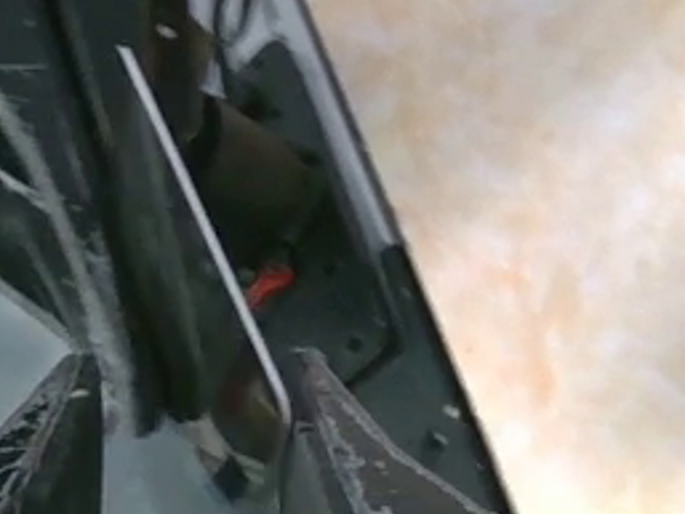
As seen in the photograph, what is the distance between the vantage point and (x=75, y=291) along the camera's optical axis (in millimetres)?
168

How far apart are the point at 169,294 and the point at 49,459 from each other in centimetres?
6.4

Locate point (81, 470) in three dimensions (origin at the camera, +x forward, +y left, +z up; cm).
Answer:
(10.1, 2.3, -1.9)

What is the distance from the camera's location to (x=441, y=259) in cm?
44.2

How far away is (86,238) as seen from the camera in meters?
0.164

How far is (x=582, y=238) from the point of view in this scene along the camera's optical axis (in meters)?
0.401

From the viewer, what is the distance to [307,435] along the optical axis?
0.115 metres

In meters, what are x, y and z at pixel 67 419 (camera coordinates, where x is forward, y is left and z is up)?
(0.115, 0.028, -0.016)

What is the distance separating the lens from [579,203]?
0.407 metres

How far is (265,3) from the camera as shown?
1.906ft

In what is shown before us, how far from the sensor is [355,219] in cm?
47.5

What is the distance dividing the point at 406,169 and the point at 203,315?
0.318m

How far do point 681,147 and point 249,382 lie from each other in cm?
25.9

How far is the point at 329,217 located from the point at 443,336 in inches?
3.31

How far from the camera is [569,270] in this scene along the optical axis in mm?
401

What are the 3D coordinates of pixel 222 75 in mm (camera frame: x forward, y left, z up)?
(578, 62, 92)
